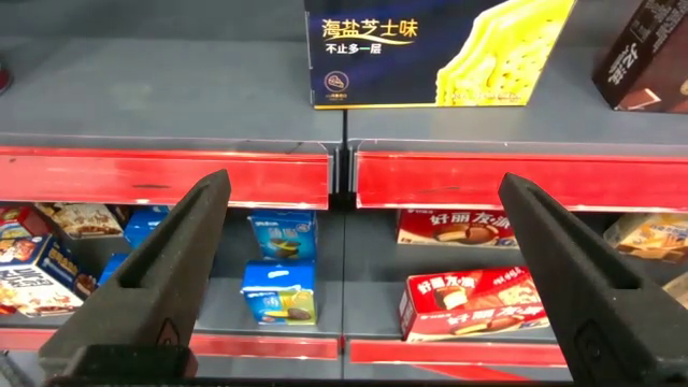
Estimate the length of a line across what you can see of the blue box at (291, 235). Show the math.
Actual size ≈ 10.3 cm
Endpoints: (254, 234), (315, 236)
Apparent size = √((315 - 254)² + (236 - 234)²) = 61 px
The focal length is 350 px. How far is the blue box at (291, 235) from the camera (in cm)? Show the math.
Depth = focal length × actual size / apparent size = 350 × 10.3 / 61 = 59.1 cm
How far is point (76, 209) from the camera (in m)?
0.642
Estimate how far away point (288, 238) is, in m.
0.591
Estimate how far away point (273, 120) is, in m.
0.256
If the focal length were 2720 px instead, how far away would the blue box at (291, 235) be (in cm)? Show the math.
Depth = focal length × actual size / apparent size = 2720 × 10.3 / 61 = 459.3 cm
